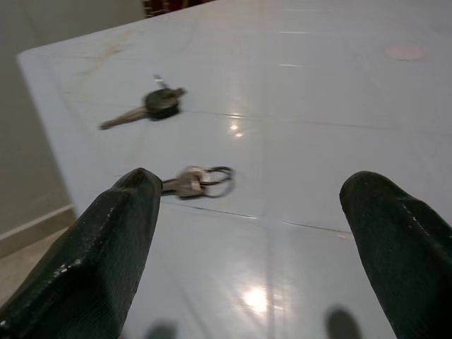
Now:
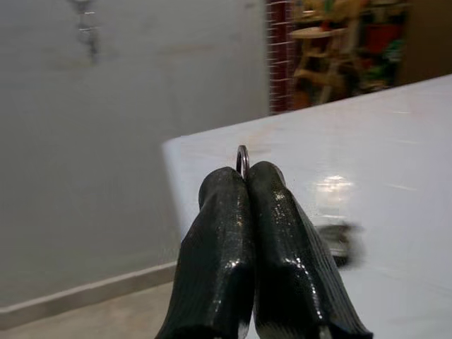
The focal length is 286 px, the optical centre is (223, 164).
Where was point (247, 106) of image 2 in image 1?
[125, 24]
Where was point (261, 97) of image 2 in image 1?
[138, 14]
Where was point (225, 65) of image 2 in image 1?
out of view
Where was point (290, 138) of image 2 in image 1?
[151, 38]
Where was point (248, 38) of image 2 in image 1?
out of view
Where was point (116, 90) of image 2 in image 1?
out of view
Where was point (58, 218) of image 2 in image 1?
out of view
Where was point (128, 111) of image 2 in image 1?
out of view
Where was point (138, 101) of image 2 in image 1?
out of view
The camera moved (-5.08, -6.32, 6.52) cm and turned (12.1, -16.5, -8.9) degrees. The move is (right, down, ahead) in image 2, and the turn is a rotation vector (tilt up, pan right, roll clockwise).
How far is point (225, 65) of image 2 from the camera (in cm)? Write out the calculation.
In image 1: out of view, so can't triangulate
Depth by eye: about 84.4 cm
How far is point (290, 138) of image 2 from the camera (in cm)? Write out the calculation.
In image 1: (151, 38)
Lens distortion: small
With the camera's turn undone = (151, 38) rotated by (-12.1, 16.5, 8.9) degrees = (251, 104)
Shift in x = 251 - 290 = -39 px
Pixels from centre = 251 - 223 = 28 px
Depth = (focal length * move right - pixels from centre * move ahead) / shift = (286 * (-5.08) - 28 * 6.52) / (-39) = (-1452.88 - 182.56) / (-39) = -1635.44 / (-39) = 41.9 cm
